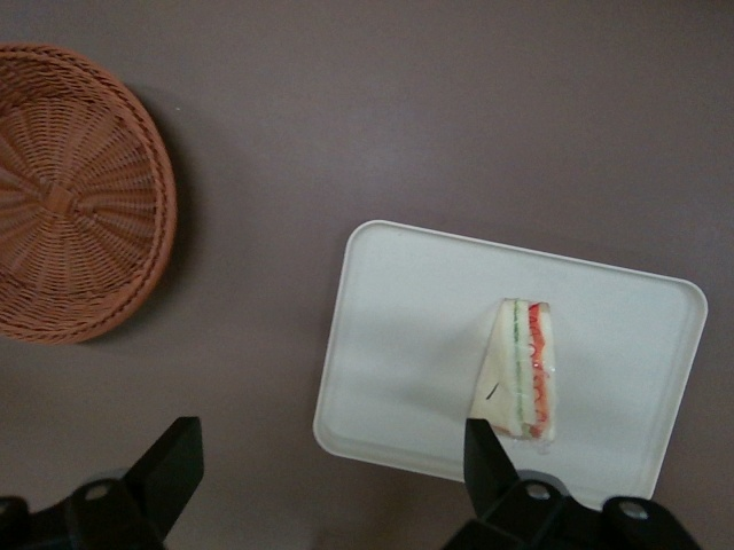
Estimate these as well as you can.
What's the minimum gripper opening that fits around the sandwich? About 7.4 centimeters.
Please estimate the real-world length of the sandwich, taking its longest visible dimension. Roughly 14.3 centimeters.
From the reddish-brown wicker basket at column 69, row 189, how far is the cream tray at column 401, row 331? 39.1 centimeters or so.
